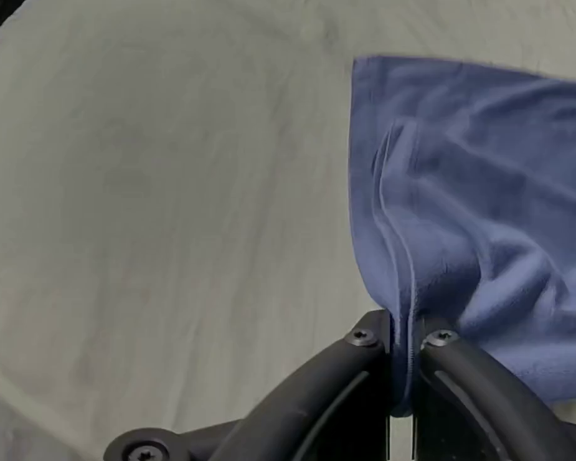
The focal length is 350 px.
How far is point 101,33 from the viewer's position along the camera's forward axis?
0.410 meters

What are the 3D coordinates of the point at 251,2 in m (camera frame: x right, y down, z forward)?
(-0.062, -0.273, 0.381)

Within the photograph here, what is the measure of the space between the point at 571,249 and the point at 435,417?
0.192 metres

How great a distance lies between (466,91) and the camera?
0.258 m

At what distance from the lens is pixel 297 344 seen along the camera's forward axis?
0.704 ft

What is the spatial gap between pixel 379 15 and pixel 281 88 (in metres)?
0.156

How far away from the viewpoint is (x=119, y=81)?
0.350 m

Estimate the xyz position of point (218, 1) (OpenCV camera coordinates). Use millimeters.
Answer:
(-107, -280, 393)

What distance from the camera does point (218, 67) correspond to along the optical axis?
0.331m

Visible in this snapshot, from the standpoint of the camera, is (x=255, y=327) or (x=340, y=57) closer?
(x=255, y=327)

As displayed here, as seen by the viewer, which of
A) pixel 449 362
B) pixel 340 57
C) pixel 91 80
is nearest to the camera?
pixel 449 362

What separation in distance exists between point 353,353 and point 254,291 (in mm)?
150

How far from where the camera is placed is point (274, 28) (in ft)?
1.138

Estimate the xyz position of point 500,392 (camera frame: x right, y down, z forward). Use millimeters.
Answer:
(41, 37, 61)

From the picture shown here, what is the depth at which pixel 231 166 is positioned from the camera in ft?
0.904

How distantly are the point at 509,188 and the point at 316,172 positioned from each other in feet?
0.462

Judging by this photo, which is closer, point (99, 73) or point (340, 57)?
point (340, 57)

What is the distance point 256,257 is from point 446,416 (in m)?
0.179

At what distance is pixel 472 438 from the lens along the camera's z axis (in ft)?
0.209

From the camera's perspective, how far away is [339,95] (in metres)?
0.289

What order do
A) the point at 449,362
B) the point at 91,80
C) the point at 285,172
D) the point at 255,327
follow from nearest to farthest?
the point at 449,362 < the point at 255,327 < the point at 285,172 < the point at 91,80

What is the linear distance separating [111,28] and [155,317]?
39.8 cm

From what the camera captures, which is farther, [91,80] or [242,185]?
[91,80]
